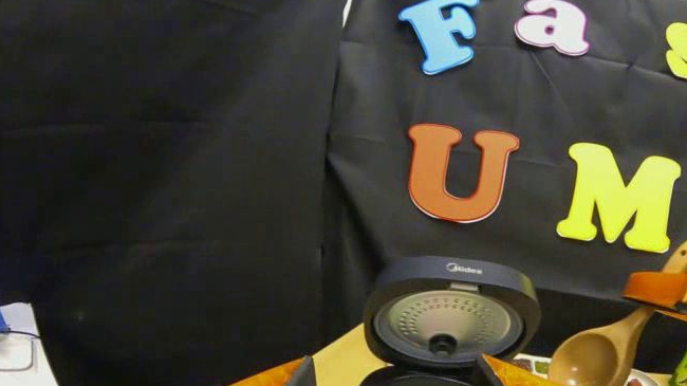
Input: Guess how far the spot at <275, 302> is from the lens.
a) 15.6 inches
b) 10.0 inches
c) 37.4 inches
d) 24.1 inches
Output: c) 37.4 inches
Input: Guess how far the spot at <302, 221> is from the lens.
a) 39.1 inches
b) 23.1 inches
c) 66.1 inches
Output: a) 39.1 inches
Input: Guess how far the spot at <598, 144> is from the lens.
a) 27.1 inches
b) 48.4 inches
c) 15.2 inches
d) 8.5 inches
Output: a) 27.1 inches
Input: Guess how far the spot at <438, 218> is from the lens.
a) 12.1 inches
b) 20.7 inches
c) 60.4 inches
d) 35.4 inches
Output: d) 35.4 inches
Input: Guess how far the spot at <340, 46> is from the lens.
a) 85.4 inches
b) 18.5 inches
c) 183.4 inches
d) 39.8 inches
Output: d) 39.8 inches
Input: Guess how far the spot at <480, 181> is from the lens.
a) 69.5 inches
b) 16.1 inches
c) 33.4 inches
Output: c) 33.4 inches
